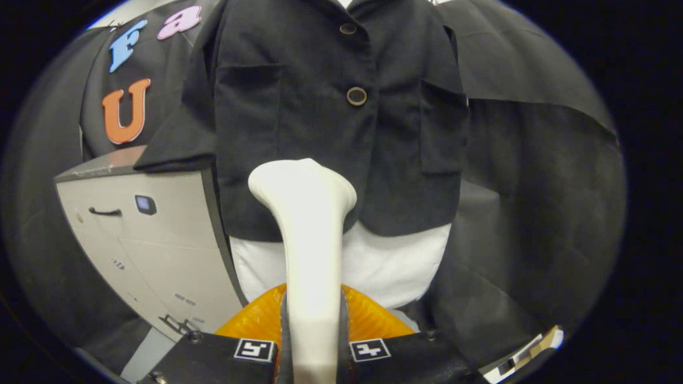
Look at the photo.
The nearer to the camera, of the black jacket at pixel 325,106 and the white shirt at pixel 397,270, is the black jacket.
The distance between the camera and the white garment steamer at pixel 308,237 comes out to 119 mm.
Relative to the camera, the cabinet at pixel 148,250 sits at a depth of 260 mm.
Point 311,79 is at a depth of 203 mm.
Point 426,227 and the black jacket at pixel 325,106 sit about 228 mm from each other.
